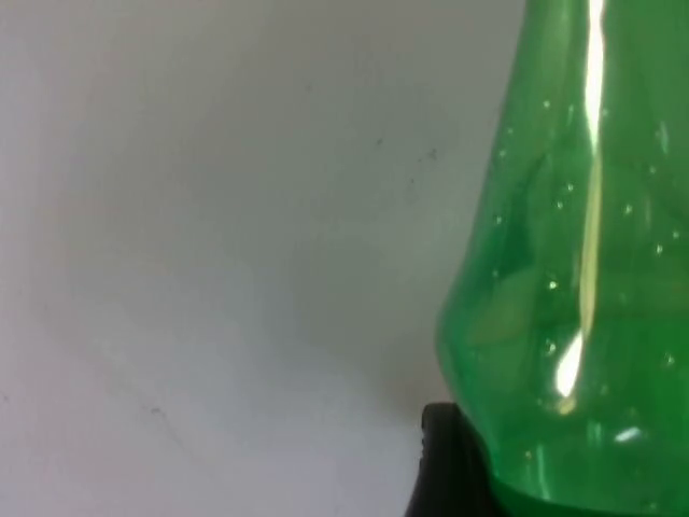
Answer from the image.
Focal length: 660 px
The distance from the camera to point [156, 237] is 0.12m.
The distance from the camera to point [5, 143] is 0.11m.
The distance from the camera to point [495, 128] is 0.12m.
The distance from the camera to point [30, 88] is 0.11m.
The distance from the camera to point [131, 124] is 0.12m.
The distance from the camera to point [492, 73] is 0.12m.
